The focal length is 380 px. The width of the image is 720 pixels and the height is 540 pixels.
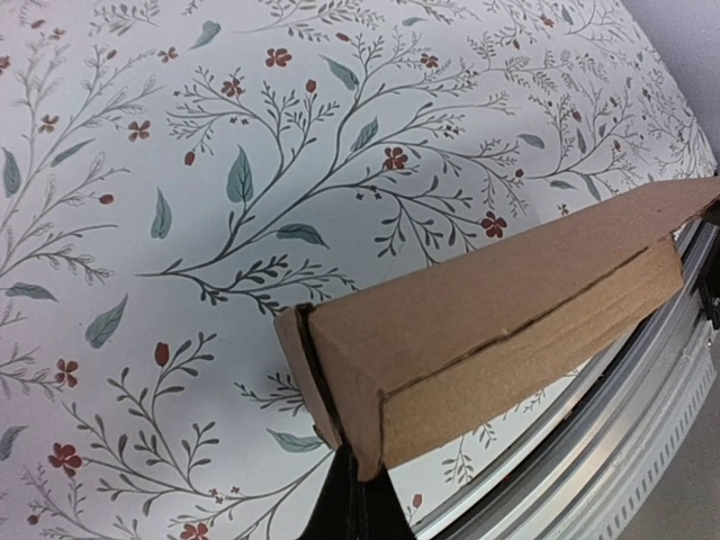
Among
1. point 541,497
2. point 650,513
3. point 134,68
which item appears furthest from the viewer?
point 650,513

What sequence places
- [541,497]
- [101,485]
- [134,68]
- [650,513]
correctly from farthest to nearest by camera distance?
[650,513] → [541,497] → [134,68] → [101,485]

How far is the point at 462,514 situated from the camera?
0.196 metres

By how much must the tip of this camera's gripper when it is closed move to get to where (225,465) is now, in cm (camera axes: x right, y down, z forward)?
(-6.4, 4.5, 7.0)

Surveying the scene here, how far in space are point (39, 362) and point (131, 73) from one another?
16.9cm

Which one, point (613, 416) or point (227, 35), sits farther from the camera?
point (613, 416)

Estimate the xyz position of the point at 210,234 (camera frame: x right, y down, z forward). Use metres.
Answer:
(-0.072, -0.015, 0.181)

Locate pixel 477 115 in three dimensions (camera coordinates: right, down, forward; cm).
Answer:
(8.3, -10.2, 24.1)

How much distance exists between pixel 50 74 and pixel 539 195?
33.6 centimetres

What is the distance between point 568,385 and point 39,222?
0.338 m

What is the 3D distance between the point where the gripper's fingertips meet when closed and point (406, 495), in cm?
12.0

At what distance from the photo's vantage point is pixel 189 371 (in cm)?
16.7

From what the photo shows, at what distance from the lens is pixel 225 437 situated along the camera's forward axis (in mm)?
166

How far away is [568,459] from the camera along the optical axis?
0.713 ft

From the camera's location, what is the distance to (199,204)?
18.2 centimetres

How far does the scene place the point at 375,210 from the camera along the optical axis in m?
0.207

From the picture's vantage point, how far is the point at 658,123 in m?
0.329

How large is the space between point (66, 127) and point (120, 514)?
21.2 cm

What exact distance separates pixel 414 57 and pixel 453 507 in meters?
0.290

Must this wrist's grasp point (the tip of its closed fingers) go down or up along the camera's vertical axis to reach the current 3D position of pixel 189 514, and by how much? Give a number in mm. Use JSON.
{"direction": "down", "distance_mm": 73}

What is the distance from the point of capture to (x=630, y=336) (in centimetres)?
26.6

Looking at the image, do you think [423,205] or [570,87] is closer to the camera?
[423,205]

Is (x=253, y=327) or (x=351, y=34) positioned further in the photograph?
(x=351, y=34)

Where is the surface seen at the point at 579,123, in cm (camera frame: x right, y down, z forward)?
(19.2, -12.1, 27.6)

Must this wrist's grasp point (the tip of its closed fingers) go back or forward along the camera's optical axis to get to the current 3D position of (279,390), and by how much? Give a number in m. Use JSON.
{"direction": "forward", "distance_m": 0.085}

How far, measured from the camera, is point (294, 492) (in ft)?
0.555
